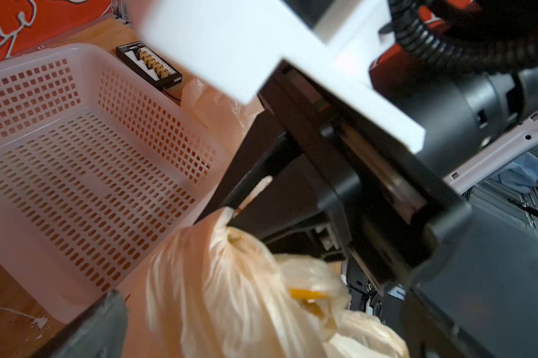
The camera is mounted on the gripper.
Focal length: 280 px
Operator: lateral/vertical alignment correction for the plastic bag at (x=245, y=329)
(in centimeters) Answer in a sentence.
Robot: Aiming the tool tip at the plastic bag at (x=245, y=329) without moving forward requires 0.6 centimeters left and 0.8 centimeters down.
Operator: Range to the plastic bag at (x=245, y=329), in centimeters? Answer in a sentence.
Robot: In camera coordinates, the plastic bag at (x=245, y=329) has a depth of 9.6 centimeters.
